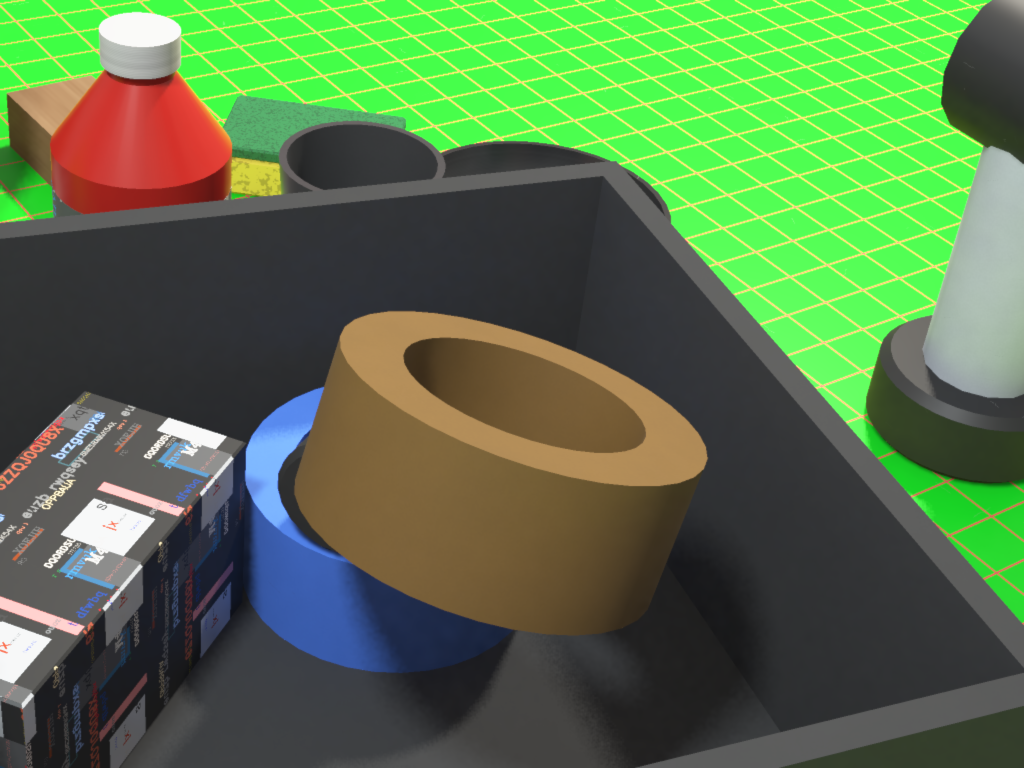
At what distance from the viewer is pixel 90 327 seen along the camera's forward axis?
627 mm

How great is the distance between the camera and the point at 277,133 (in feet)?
2.858

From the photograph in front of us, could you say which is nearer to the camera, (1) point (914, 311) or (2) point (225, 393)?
(2) point (225, 393)

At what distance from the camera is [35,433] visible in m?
0.645

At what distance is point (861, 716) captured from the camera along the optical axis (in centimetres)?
45.2

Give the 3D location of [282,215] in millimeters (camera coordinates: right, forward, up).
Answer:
(-83, 631, 61)

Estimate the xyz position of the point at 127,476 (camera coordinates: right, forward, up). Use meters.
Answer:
(-0.125, 0.564, -0.030)

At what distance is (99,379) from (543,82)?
0.445 m

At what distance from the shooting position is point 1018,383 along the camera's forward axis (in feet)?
2.398

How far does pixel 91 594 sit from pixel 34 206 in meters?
0.371

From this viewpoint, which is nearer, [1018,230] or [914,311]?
[1018,230]

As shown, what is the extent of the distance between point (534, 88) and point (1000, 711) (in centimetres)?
61.5

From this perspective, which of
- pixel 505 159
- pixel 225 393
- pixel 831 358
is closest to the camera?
pixel 225 393

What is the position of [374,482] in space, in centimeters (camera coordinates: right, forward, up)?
(-3.8, 47.8, -2.7)

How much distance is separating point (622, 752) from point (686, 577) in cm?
9.0

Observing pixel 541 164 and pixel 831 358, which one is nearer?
pixel 831 358

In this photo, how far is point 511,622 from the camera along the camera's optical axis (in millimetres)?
478

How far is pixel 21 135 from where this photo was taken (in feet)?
2.850

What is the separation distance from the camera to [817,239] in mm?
898

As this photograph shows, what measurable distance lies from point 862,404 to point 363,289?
0.248 m

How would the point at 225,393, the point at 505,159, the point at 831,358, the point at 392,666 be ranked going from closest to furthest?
1. the point at 392,666
2. the point at 225,393
3. the point at 831,358
4. the point at 505,159

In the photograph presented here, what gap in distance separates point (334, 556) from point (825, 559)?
163 millimetres

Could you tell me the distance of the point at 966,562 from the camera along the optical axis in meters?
0.508
